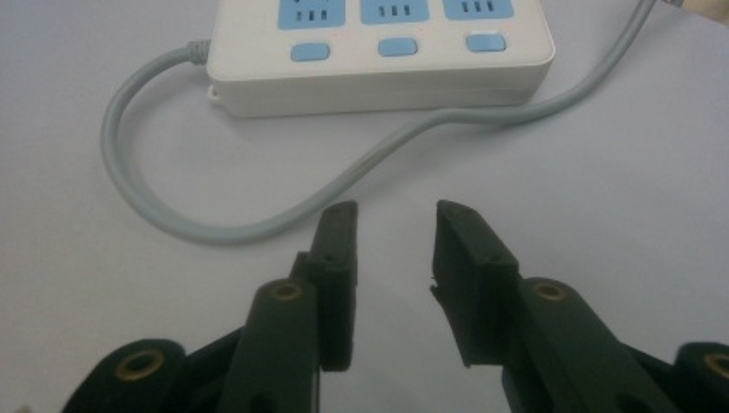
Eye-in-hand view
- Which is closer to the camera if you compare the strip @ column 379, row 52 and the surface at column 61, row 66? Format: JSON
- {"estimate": "strip @ column 379, row 52"}
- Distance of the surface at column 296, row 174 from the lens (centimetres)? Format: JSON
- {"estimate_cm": 18.5}
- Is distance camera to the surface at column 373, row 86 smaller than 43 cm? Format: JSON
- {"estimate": true}
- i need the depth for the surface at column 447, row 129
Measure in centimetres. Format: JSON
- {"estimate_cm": 19.4}
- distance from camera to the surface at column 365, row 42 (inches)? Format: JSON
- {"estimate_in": 7.1}
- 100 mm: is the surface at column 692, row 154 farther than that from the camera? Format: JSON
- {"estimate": true}
